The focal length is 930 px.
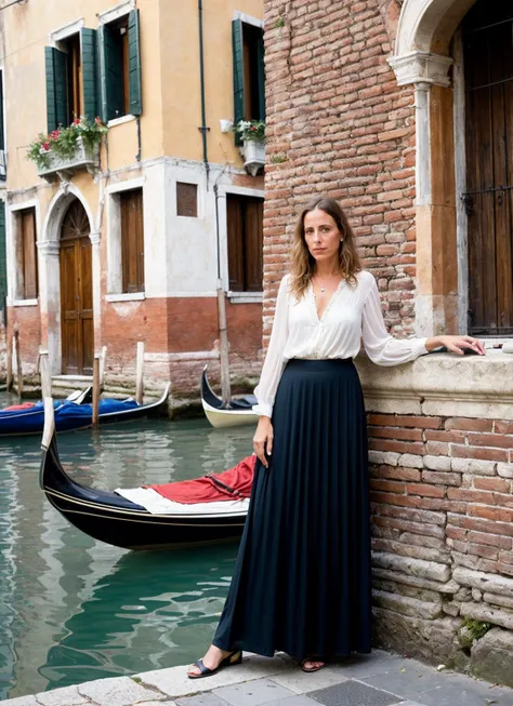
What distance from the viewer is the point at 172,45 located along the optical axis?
12516 mm

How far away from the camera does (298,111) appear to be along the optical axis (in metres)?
6.43

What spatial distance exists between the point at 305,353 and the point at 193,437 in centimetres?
831

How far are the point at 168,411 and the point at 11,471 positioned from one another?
3.72 m

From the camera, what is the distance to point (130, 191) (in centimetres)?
1329

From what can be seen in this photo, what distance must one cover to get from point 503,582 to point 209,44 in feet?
38.0

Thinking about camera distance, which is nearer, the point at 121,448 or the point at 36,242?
the point at 121,448

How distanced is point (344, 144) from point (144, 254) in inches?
278

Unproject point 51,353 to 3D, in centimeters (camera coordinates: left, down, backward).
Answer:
(326, 0, -1473)

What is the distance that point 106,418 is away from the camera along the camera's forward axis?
11.9m

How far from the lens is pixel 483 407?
274cm

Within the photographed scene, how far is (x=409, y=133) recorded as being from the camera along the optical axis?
19.0ft

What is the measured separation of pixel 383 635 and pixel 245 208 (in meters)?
11.3

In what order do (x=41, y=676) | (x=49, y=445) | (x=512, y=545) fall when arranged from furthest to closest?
(x=49, y=445) > (x=41, y=676) > (x=512, y=545)

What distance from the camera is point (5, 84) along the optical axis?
610 inches

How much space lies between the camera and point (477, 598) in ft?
9.00

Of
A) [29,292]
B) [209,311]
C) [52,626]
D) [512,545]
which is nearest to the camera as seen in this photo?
[512,545]

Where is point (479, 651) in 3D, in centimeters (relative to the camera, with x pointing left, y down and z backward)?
(-65, 87, -269)

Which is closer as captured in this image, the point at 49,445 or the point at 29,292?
the point at 49,445

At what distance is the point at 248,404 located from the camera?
12.1 metres

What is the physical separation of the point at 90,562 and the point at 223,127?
8.84 m

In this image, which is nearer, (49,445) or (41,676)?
(41,676)

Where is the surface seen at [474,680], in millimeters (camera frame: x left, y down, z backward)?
(-631, 949, -2680)
